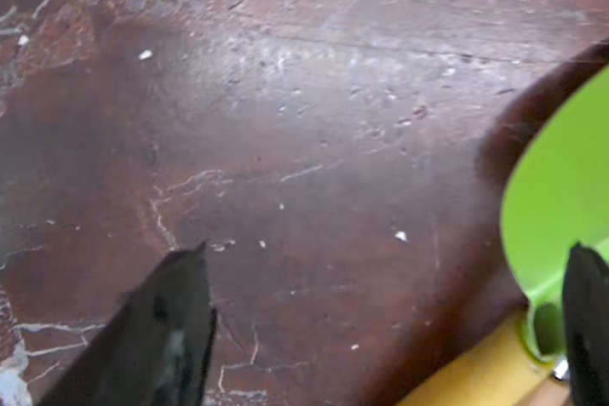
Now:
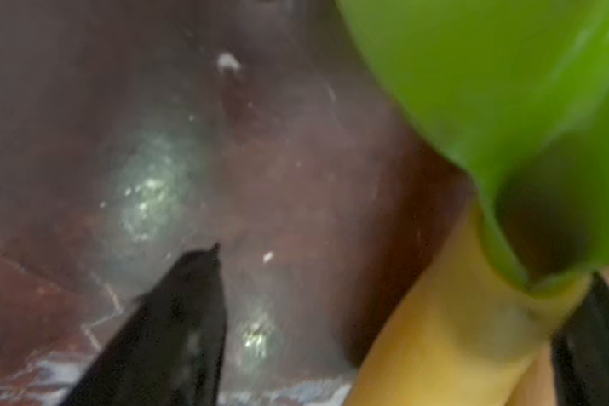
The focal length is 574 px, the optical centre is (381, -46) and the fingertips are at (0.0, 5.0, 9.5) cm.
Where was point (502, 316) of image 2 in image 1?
[519, 371]
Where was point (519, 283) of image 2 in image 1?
[532, 356]
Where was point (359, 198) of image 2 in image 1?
[420, 322]
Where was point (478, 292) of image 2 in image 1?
[509, 358]
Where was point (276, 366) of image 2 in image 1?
out of view
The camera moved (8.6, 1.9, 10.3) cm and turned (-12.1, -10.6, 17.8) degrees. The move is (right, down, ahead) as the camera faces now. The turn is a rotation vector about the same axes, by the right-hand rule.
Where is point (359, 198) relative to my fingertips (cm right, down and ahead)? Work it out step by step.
Match in image 1: (420, 322)
Lens distortion: small
Corrected for the turn = (420, 322) rotated by (12.1, 10.6, -17.8) degrees = (607, 140)
Disparity in x = 607 − 359 = 248 px
Pixels from centre = 607 − 381 = 226 px
Depth = (focal length × move right − pixels from centre × move ahead) / disparity = (574 × 8.6 − 226 × 10.3) / 248 = (4936.4 − 2327.8) / 248 = 2608.6 / 248 = 10.5 cm
Right of the camera ≈ -0.4 cm
Down from the camera ≈ 4.2 cm
Offset = (right, down, depth) − fingertips = (-0.4, 4.2, 10.5) − (0.0, 5.0, 9.5) = (-0.4, -0.8, 1.0) cm
Is that point where the fingertips would close? maybe
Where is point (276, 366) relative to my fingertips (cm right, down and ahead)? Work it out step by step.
Match in image 1: out of view, so can't triangulate
Depth ≈ 14.0 cm
Right of the camera ≈ -2.6 cm
Down from the camera ≈ 9.4 cm
Offset = (right, down, depth) − fingertips = (-2.6, 9.4, 14.0) − (0.0, 5.0, 9.5) = (-2.6, 4.4, 4.5) cm
Is that point where the fingertips would close? no
